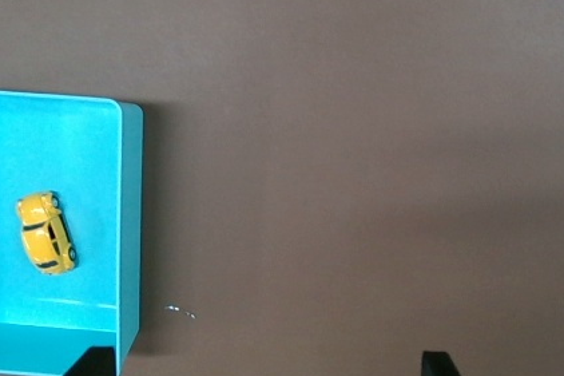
Splitting the image down the middle and listing items per half, on which half's list, left or right, does the car not appear? right
Imagine arms parked at each side of the frame. Which arm, right or left, would need to stretch more to reach the car? right
